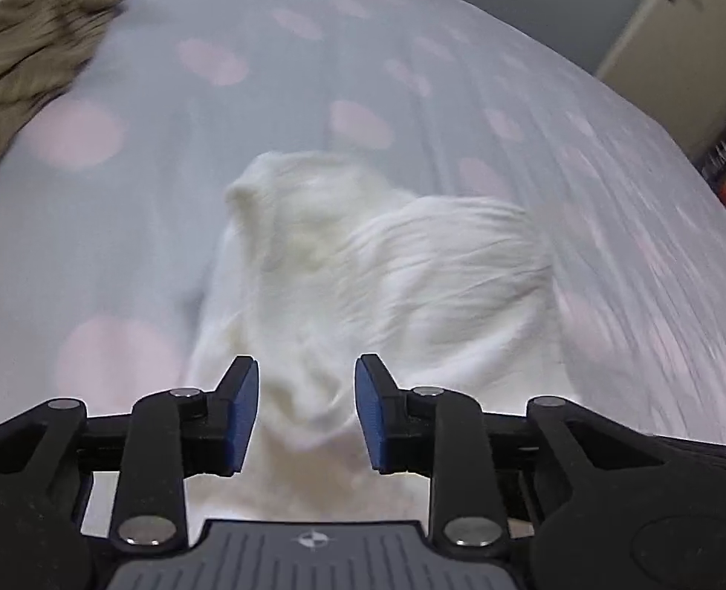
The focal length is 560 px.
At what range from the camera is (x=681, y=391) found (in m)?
0.50

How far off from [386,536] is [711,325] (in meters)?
0.76

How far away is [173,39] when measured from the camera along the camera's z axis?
46.9 cm

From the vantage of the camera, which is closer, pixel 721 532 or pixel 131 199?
pixel 721 532

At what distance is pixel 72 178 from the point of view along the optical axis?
31.0 cm

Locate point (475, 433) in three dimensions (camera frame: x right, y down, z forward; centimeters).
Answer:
(1.9, 2.3, 9.0)

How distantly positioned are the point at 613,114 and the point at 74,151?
1194 mm

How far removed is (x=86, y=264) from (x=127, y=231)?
37 mm

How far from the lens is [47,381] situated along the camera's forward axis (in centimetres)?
23.0

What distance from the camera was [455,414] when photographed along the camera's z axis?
98 millimetres

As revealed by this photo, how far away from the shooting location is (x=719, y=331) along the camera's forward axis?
66.4cm

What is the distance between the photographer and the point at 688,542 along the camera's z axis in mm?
58

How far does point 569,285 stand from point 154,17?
1.615 feet

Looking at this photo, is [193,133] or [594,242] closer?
[193,133]

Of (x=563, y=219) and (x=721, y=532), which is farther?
(x=563, y=219)

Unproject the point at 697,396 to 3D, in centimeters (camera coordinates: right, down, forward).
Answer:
(36.1, 11.7, 51.6)

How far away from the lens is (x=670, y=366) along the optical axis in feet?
1.71

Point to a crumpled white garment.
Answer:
(368, 276)
